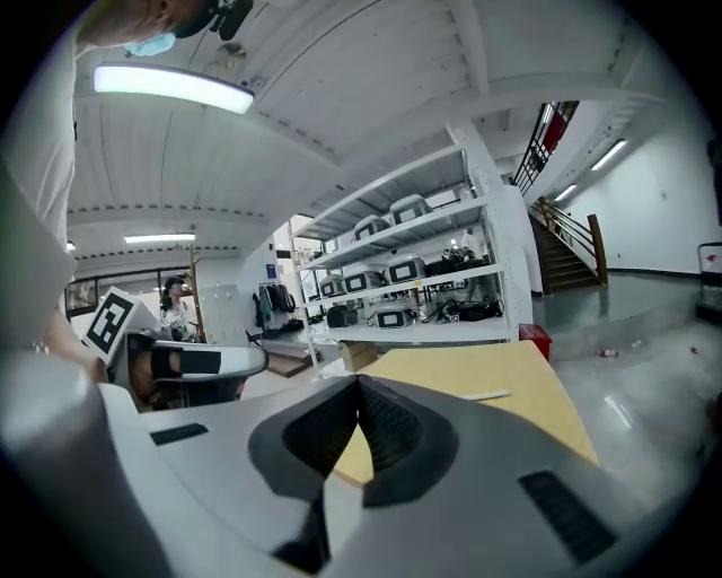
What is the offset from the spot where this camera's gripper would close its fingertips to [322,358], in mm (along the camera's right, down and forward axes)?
(-609, 1003, 2556)

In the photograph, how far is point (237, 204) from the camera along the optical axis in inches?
91.40

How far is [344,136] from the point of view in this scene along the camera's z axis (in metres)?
1.649

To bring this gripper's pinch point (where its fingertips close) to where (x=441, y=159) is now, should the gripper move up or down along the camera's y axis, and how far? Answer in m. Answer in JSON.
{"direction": "up", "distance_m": 1.036}

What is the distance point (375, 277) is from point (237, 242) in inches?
153.51

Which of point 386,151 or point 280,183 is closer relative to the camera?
point 386,151

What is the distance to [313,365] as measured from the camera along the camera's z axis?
2623mm

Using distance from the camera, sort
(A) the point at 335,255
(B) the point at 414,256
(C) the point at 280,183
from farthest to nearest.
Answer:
(C) the point at 280,183, (A) the point at 335,255, (B) the point at 414,256

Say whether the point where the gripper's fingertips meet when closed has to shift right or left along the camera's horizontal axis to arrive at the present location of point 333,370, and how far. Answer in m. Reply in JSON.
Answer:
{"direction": "left", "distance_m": 0.306}

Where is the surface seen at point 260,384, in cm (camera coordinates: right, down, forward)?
(-148.1, 134.5, 215.6)

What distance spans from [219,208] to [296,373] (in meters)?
2.982

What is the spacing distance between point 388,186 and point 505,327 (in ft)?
4.599

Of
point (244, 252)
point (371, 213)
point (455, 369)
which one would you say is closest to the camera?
point (455, 369)

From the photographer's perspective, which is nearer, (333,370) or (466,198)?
(466,198)

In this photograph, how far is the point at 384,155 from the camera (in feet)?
5.835

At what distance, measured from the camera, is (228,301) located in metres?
3.438

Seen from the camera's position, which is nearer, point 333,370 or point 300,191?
point 333,370

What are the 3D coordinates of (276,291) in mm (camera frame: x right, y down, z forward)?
(-2288, -57, 4449)

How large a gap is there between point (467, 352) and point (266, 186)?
3.064m

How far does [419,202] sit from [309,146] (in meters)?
1.493

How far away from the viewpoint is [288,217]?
110.65 inches

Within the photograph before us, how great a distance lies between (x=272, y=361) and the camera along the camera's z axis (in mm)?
2812

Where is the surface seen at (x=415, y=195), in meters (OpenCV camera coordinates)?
(0.434, -0.761, 1.184)

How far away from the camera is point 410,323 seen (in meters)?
1.544

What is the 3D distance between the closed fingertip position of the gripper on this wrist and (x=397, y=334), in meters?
1.340

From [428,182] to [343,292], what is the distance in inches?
54.67

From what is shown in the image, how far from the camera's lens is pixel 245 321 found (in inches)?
154.61
